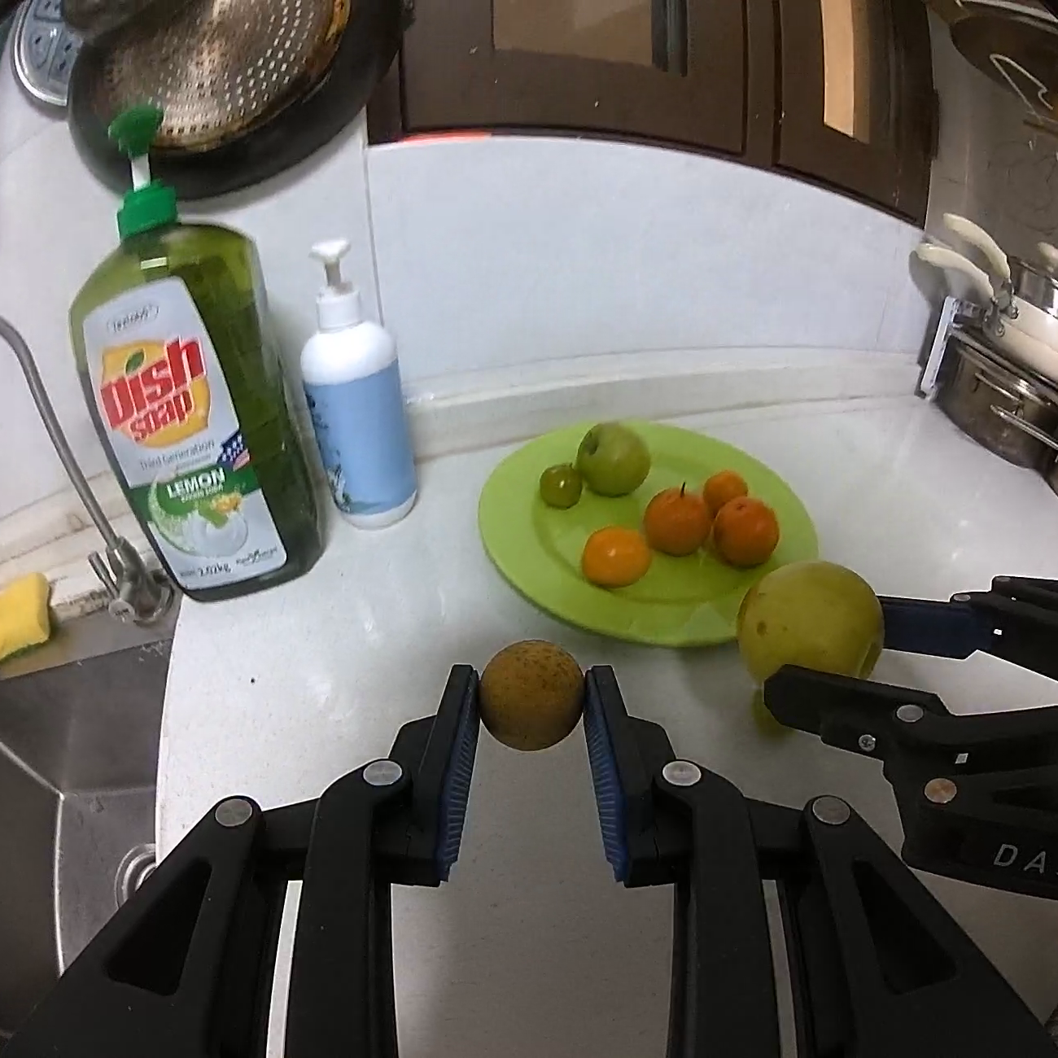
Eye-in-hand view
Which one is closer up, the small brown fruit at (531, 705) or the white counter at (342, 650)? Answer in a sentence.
Comparing the small brown fruit at (531, 705) with the white counter at (342, 650), the nearer to the camera is the small brown fruit.
